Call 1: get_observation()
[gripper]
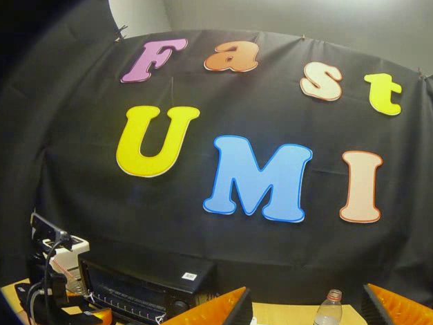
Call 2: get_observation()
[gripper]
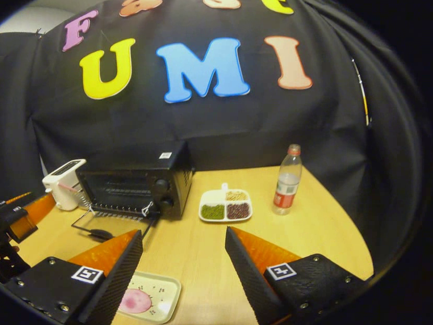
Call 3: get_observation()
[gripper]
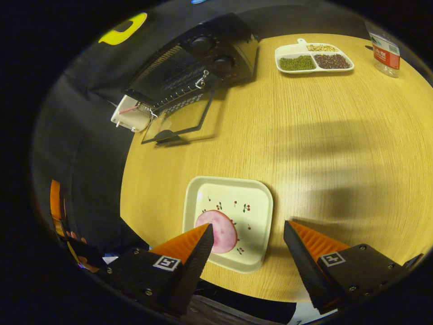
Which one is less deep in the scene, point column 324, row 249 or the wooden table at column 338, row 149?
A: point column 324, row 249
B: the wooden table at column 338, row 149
A
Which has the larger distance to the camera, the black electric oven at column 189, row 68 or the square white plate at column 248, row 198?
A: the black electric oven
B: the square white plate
A
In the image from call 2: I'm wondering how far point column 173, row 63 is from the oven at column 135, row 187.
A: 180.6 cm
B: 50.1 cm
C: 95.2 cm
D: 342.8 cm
B
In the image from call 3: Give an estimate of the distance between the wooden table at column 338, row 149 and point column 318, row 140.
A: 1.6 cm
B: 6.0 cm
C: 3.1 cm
C
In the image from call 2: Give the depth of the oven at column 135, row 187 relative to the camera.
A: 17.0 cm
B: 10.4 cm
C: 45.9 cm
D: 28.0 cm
C
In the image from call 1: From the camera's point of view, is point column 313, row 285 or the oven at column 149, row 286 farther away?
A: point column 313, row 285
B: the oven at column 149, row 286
A
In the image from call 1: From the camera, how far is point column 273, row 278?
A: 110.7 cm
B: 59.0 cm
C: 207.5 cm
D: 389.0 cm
B
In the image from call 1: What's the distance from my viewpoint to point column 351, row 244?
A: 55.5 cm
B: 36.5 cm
A
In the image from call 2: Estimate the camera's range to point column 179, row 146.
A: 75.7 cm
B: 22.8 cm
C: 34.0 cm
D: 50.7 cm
D
